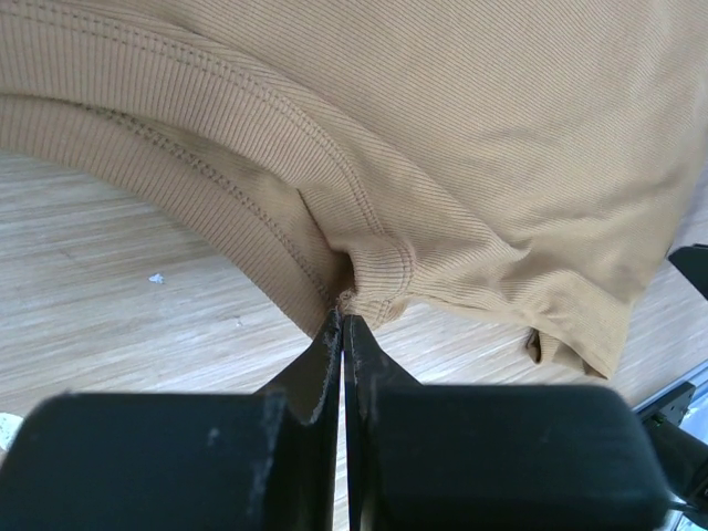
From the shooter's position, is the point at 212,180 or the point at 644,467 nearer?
the point at 644,467

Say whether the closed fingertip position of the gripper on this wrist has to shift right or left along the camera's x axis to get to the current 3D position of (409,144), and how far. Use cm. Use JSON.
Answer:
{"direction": "right", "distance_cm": 2.8}

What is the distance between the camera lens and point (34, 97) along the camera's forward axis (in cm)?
12.0

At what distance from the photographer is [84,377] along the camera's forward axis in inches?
6.04

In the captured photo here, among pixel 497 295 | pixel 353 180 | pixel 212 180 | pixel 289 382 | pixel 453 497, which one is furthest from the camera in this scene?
pixel 497 295

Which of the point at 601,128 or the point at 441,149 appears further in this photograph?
the point at 601,128

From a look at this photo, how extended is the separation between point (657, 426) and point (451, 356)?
0.356 m

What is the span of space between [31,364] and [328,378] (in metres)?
0.117

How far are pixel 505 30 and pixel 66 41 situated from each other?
171 mm

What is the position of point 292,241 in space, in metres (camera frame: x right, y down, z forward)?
(-0.023, -0.010, 0.162)

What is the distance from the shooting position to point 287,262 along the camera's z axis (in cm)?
15.9

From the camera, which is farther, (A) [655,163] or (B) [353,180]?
(A) [655,163]

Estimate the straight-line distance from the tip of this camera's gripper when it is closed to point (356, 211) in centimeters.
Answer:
4.8

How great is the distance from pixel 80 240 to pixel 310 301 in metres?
0.078

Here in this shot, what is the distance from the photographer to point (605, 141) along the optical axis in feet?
0.854

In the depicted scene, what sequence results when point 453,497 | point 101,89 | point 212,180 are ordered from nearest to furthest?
point 453,497, point 101,89, point 212,180

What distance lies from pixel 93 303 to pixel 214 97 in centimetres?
8.0

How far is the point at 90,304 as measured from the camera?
14.5 cm

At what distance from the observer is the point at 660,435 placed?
0.455 metres

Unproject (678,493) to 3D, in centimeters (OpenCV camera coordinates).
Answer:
(31.8, 22.2, 42.3)

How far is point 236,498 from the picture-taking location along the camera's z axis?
2.9 cm

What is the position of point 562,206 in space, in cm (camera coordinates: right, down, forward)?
(12.5, -3.7, 26.1)

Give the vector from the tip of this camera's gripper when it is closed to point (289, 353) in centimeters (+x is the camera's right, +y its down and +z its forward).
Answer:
(-2.6, 2.0, 4.7)

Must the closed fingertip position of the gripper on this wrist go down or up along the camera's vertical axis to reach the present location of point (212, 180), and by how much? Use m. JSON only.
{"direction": "up", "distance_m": 0.048}

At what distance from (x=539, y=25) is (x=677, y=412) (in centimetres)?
51.9

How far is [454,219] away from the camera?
205 mm

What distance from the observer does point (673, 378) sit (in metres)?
0.495
